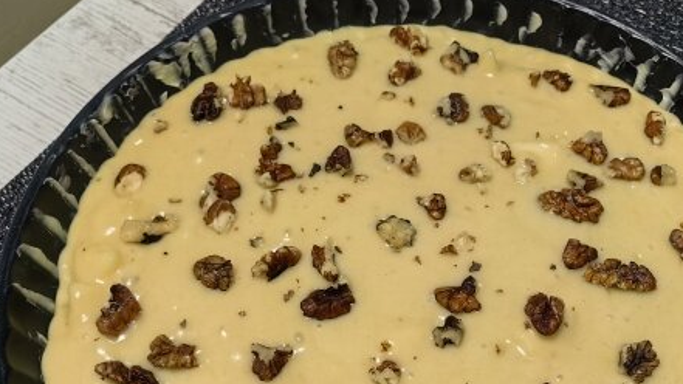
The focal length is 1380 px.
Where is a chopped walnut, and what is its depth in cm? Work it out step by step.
Position in the image: (621, 276)
Edge pixels: (584, 270), (655, 281)
Size in the image = sqrt((655 - 584)^2 + (281 - 270)^2) = 72 px
Real size: about 2.5 cm
Distance from the camera = focal length * real size / size in the image = 1380 * 2.5 / 72 = 47.9 cm
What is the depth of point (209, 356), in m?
0.47
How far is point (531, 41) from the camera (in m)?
0.55
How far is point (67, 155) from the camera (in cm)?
50.1
